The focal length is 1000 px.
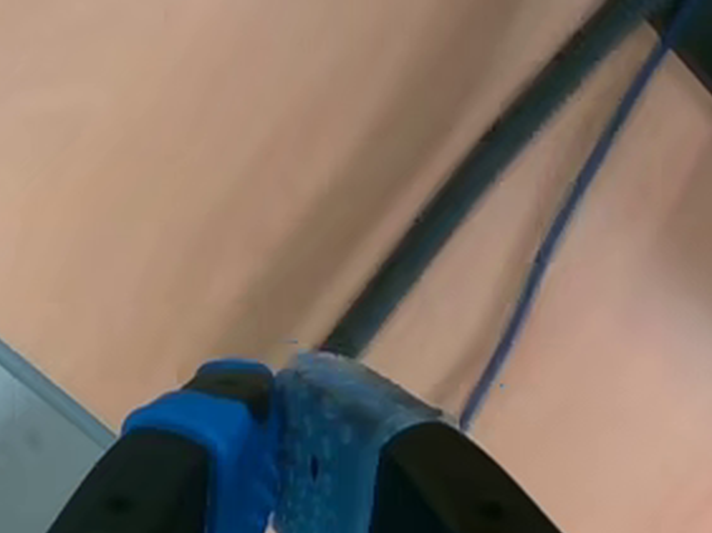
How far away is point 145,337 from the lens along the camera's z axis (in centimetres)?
35.9

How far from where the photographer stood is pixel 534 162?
1.253ft

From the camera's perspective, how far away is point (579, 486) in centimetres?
40.8

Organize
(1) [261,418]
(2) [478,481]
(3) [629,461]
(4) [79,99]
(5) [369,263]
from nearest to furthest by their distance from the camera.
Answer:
(2) [478,481]
(1) [261,418]
(4) [79,99]
(5) [369,263]
(3) [629,461]

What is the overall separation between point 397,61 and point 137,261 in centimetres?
11.6

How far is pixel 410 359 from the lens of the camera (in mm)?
383

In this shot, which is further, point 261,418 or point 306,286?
point 306,286

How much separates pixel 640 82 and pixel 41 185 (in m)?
0.216

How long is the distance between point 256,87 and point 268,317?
0.083 metres

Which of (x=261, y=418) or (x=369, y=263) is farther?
(x=369, y=263)

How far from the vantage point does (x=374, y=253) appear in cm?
37.4

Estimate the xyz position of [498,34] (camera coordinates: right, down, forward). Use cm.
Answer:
(4.8, -8.1, 37.2)

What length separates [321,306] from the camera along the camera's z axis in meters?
0.373

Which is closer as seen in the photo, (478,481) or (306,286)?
(478,481)

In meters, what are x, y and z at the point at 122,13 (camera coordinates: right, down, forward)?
(-0.080, -0.086, 0.340)

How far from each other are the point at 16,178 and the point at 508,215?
17.9 centimetres

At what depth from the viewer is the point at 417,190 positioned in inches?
14.73

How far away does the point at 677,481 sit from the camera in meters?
0.418

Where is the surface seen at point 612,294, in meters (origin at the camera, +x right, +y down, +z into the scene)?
(0.095, 0.011, 0.398)

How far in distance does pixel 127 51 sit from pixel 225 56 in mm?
34

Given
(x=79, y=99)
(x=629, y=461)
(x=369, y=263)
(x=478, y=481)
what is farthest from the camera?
(x=629, y=461)

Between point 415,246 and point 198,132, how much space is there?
0.086m

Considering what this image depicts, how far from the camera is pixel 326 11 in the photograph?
1.171ft
